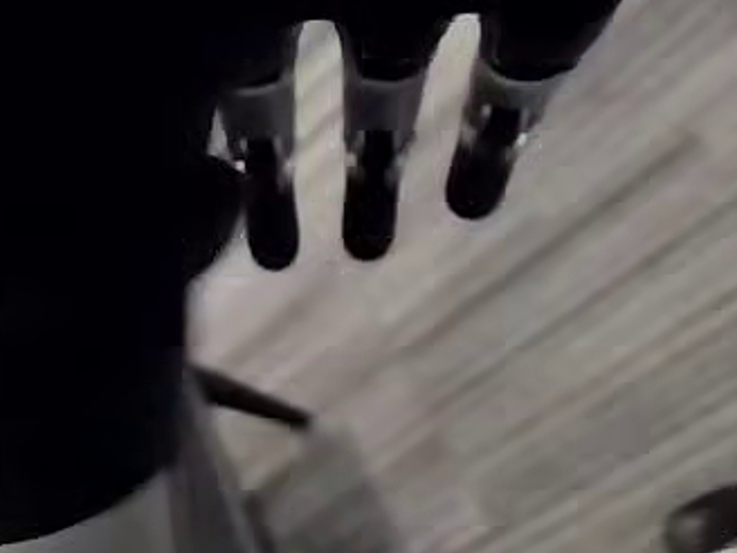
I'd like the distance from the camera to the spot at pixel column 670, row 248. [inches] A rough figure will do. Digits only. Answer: 22
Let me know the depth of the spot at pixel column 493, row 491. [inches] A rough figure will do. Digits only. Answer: 22
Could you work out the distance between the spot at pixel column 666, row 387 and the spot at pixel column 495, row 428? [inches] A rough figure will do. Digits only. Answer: 5
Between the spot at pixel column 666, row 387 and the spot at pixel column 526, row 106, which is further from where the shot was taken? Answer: spot at pixel column 666, row 387
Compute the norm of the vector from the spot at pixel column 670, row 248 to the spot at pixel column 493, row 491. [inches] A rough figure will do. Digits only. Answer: 10
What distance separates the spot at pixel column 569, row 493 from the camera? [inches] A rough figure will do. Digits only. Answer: 21
